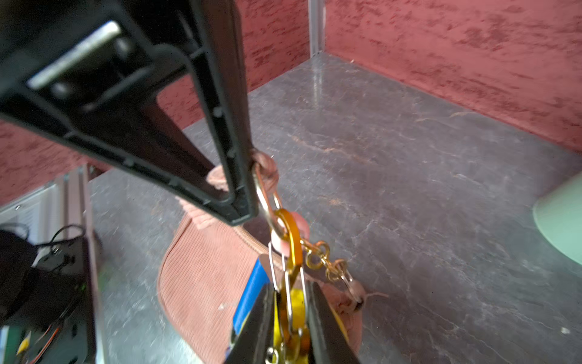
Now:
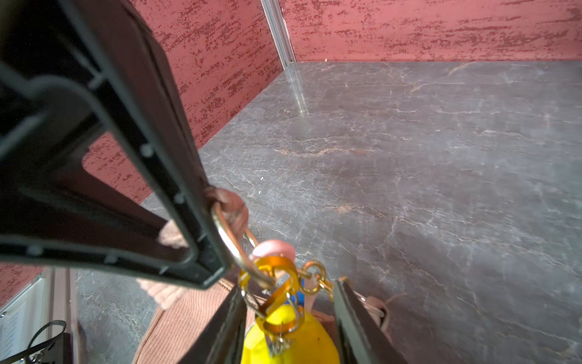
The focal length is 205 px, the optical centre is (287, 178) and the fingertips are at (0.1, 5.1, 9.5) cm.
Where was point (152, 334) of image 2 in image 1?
[175, 247]
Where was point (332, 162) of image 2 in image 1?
[335, 161]
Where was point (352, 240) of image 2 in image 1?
[335, 227]
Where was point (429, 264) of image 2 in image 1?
[385, 259]
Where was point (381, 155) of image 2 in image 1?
[375, 168]
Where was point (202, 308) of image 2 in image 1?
[214, 240]
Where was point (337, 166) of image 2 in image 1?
[337, 166]
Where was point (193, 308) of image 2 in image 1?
[207, 237]
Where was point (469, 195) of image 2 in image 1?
[429, 219]
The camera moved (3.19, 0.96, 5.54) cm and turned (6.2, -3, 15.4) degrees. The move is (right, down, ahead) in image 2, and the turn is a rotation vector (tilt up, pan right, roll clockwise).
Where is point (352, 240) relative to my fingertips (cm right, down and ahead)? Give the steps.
Same point in image 1: (335, 227)
Lens distortion: small, but non-square pixels can throw off triangulation
Depth by eye ≈ 24.5 cm
Right of the camera ≈ 7.8 cm
Down from the camera ≈ 6.9 cm
From the fingertips = (right, down, depth) − fingertips = (7.8, 6.9, 24.5) − (0.1, 5.1, 9.5) = (7.7, 1.8, 15.0) cm
Between the fingers? no
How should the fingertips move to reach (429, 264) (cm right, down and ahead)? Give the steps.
Same point in image 1: (385, 259)
Lens distortion: small
Without the rotation = (385, 259) rotated by (-6.2, 3, -15.4) degrees = (426, 255)
Parallax in y = 255 − 264 = -9 px, too small to triangulate
Depth by eye ≈ 20.5 cm
Right of the camera ≈ 14.3 cm
Down from the camera ≈ 8.1 cm
From the fingertips = (right, down, depth) − fingertips = (14.3, 8.1, 20.5) − (0.1, 5.1, 9.5) = (14.2, 3.0, 11.0) cm
Between the fingers? no
